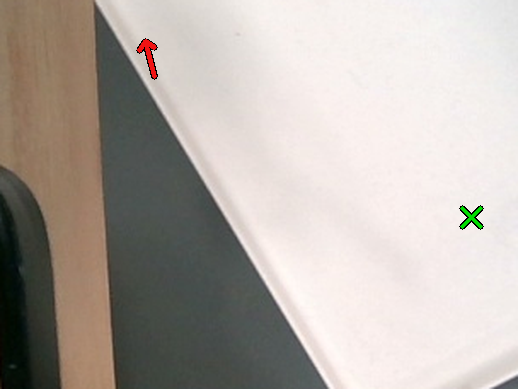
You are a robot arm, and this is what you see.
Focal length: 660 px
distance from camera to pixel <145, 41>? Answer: 40.8 cm.
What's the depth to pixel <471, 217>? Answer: It's roughly 36.7 cm from the lens.
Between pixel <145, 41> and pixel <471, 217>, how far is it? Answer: That's roughly 21.9 cm.
